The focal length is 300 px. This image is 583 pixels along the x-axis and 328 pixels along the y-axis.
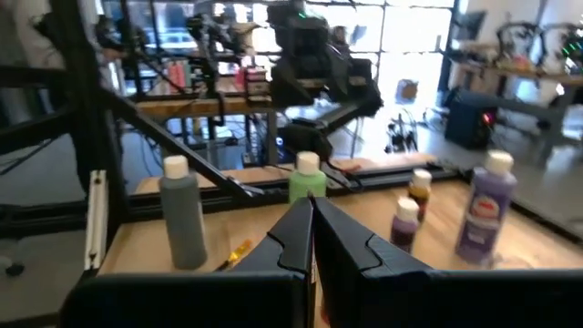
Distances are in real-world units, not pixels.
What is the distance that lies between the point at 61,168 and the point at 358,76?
2893 millimetres

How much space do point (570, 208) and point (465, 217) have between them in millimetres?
2457

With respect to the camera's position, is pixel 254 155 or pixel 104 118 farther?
pixel 254 155

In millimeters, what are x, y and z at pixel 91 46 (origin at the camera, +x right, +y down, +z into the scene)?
(-273, -160, 406)

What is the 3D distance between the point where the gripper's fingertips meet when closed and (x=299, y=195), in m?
0.281

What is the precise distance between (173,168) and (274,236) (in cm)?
32.7

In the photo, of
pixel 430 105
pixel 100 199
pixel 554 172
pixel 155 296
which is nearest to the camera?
pixel 155 296

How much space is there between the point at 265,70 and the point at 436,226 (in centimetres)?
39.1

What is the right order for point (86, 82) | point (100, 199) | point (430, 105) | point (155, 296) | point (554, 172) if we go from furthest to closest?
point (430, 105) → point (554, 172) → point (100, 199) → point (86, 82) → point (155, 296)

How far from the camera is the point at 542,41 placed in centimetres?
302.7

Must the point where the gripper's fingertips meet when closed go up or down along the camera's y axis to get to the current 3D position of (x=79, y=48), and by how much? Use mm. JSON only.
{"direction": "up", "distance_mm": 173}

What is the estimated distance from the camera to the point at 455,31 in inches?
150.82

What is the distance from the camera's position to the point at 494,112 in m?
2.976

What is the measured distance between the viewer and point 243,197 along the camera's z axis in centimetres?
55.7

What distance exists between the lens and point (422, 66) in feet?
14.121

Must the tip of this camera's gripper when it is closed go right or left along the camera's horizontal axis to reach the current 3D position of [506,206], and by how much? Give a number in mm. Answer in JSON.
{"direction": "right", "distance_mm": 279}

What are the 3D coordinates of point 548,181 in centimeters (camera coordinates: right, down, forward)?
(218.7, 16.9, 247.5)

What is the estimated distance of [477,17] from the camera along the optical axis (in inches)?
144.58

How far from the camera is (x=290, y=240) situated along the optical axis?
7.2cm

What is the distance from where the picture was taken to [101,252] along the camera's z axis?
0.433 metres

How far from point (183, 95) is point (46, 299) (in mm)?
1116

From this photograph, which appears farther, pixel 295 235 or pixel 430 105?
pixel 430 105

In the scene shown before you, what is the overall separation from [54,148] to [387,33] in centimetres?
434.8

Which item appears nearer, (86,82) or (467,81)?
(86,82)

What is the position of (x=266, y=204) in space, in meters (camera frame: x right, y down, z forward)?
(-0.045, 0.082, 0.575)

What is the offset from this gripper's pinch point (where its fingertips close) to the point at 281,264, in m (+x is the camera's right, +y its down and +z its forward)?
(-0.012, 0.003, -0.048)

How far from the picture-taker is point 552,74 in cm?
251.7
